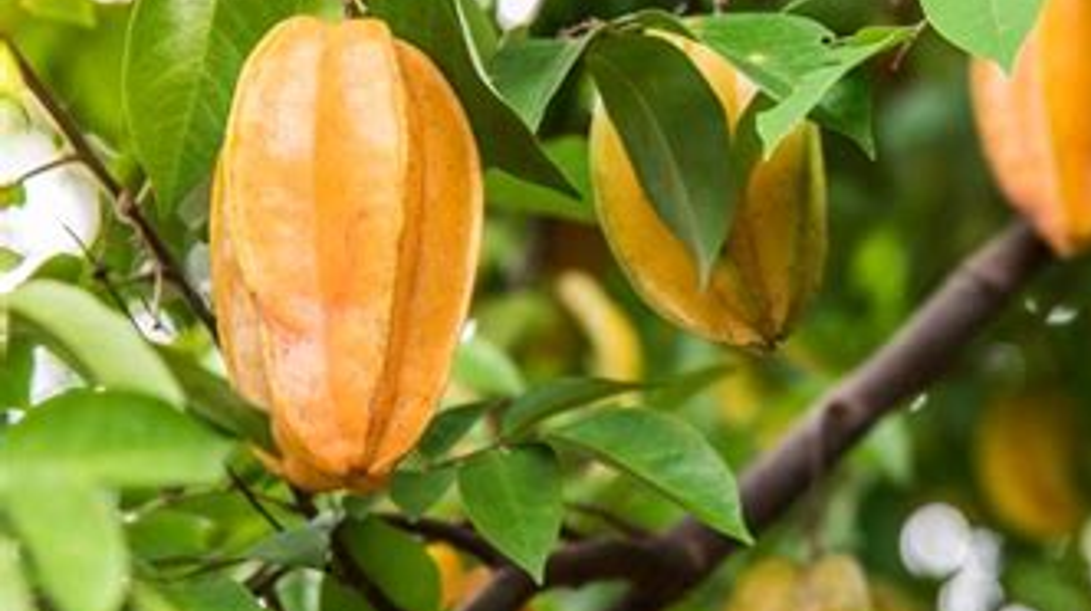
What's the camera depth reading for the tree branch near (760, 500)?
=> about 143 centimetres
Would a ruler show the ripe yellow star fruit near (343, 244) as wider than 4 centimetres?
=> yep
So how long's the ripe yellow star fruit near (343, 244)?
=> about 10 centimetres
